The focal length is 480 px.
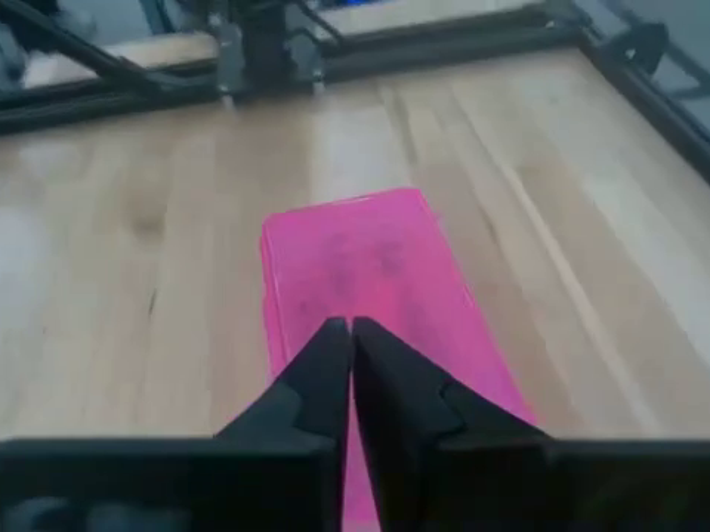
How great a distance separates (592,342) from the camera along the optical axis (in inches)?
13.04

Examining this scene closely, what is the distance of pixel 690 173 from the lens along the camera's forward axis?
1.407 ft

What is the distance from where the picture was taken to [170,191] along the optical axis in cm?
44.2

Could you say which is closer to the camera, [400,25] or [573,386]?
[573,386]

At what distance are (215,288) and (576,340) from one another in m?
0.262

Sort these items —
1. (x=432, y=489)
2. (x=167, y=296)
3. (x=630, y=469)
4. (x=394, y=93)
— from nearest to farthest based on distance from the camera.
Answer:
(x=630, y=469) < (x=432, y=489) < (x=167, y=296) < (x=394, y=93)

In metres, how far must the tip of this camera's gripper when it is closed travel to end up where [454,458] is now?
0.057

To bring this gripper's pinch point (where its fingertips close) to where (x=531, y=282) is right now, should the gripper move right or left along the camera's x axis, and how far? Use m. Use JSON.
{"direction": "right", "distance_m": 0.129}

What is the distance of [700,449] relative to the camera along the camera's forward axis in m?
0.036

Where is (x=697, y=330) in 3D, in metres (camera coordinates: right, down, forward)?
(0.225, 0.043, 0.335)

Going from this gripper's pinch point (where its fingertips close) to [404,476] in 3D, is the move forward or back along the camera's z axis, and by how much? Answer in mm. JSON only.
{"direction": "back", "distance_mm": 37}

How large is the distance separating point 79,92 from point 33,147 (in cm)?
8.7

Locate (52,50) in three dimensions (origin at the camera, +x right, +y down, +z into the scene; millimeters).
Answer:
(-313, -224, 457)

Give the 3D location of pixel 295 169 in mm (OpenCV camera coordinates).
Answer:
(-59, -93, 453)

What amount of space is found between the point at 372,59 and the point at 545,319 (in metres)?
0.359

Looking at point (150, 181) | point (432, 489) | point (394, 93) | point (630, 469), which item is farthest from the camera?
point (394, 93)

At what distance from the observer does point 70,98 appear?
1.748ft

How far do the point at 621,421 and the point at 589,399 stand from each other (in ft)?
0.065

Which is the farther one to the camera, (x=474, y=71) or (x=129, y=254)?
(x=474, y=71)

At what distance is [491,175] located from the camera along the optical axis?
43.7 centimetres

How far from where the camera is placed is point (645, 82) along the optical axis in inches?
19.37

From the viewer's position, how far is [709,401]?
30.5cm

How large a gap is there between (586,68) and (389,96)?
0.707 ft

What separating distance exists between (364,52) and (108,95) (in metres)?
0.305

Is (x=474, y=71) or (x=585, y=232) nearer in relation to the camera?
(x=585, y=232)

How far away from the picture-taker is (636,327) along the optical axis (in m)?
0.337

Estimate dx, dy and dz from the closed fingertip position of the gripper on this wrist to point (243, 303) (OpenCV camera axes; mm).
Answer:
(-86, 11, 248)
